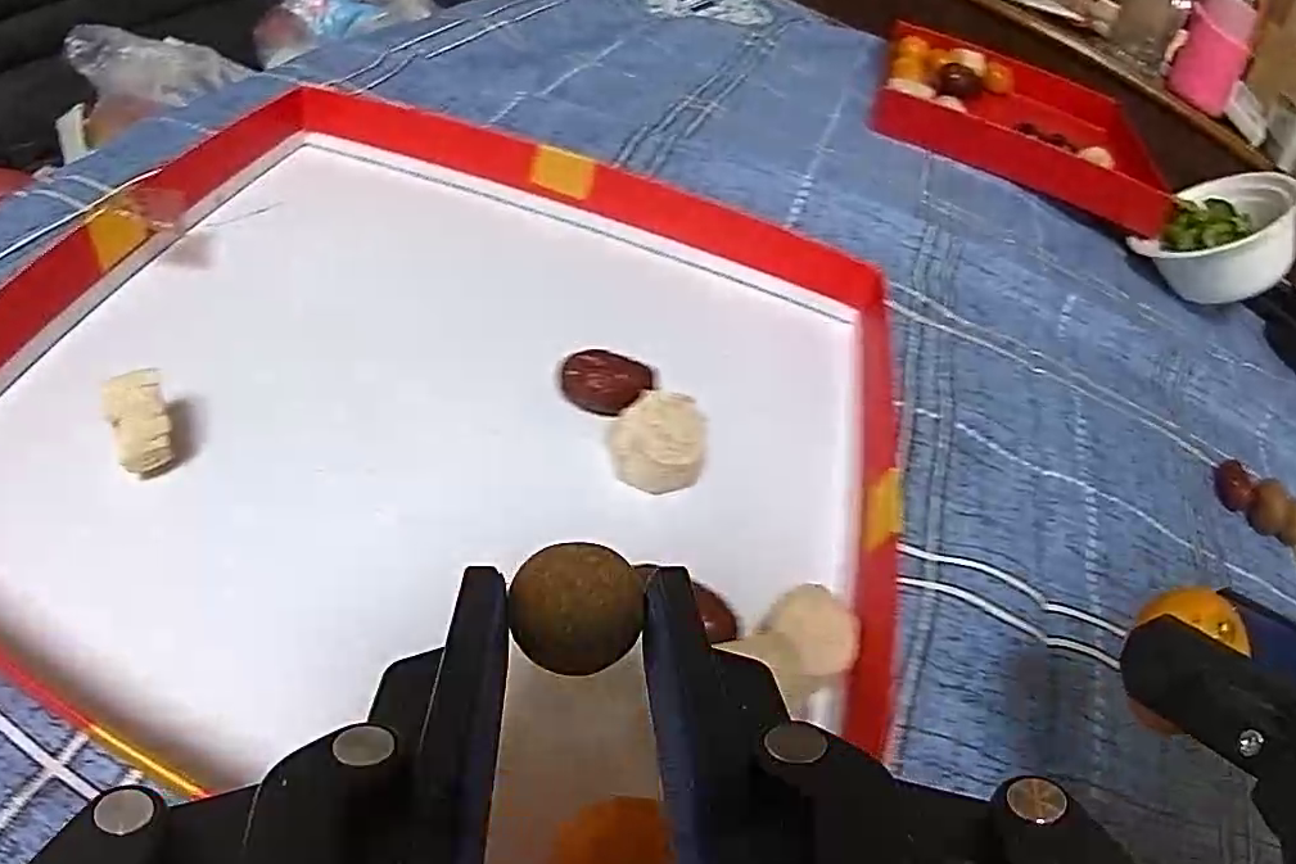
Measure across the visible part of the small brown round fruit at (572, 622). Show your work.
True size ≈ 2.0 cm
Opposite edges: (561, 674), (590, 544)
Apparent size = √((590 - 561)² + (674 - 544)²) = 133 px
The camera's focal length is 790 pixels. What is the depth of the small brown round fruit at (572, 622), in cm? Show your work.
Depth = focal length · true size / apparent size = 790 · 2.0 / 133 = 11.9 cm
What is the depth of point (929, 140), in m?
0.49
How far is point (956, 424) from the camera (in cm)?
27.7
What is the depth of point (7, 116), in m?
0.77
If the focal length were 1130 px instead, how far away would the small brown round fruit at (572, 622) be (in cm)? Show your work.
Depth = focal length · true size / apparent size = 1130 · 2.0 / 133 = 17.0 cm
